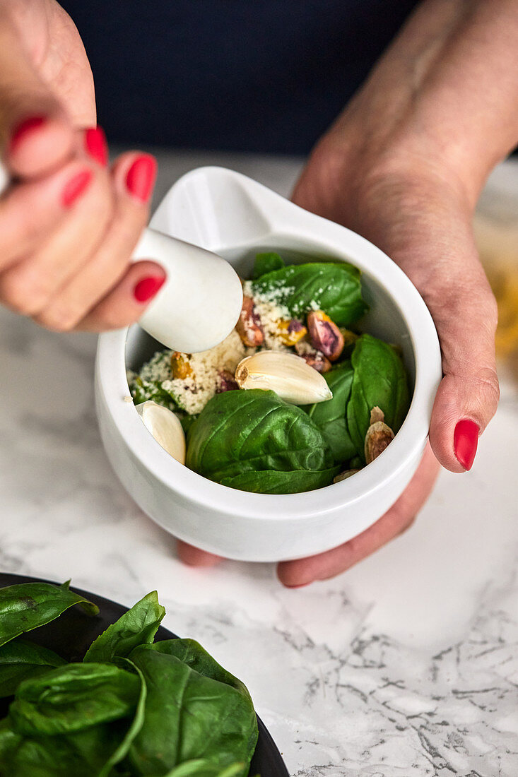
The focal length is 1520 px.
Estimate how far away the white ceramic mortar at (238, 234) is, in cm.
44.7
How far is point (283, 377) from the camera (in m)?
0.45
